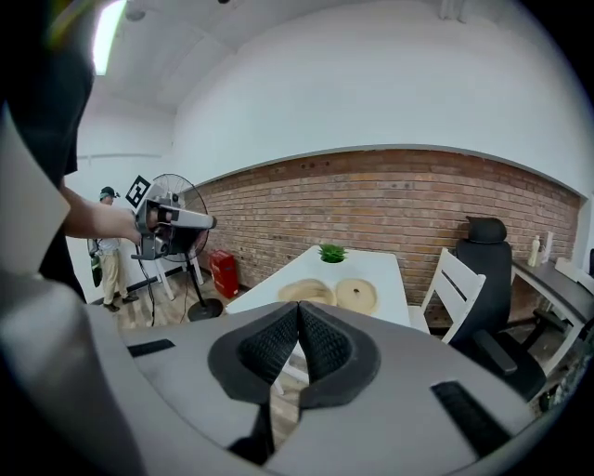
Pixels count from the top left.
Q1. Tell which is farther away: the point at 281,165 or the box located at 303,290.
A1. The point at 281,165 sits farther back.

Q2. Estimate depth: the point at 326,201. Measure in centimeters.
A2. It's roughly 104.3cm from the lens.

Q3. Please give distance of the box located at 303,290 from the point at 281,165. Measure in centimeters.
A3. Just about 104.5cm.

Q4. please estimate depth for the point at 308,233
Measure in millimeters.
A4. Estimated at 1168mm.

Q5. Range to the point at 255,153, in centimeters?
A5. About 107.5cm.

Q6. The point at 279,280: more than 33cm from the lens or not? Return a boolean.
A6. True

